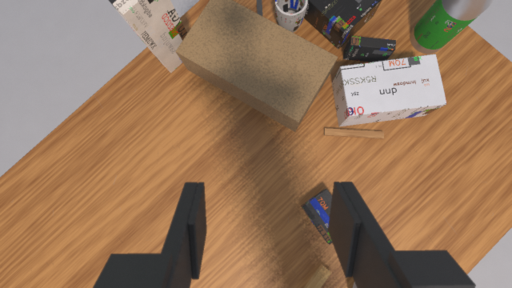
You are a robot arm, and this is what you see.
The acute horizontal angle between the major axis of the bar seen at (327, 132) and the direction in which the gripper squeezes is 4 deg.
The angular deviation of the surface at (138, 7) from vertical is 1 deg.
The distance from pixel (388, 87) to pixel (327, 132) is 10.2 centimetres.
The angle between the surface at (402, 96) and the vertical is 90 deg.
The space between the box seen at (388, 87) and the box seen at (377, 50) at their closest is 2.0 centimetres.
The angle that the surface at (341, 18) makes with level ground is 0 deg.
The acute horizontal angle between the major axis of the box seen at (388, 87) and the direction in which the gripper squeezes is 7 deg.
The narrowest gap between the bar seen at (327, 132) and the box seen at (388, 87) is 0.5 centimetres.
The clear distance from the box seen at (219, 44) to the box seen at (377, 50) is 3.3 centimetres.
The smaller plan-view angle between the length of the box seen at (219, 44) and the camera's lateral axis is 31 deg.
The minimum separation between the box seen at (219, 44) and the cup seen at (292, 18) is 2.0 centimetres.
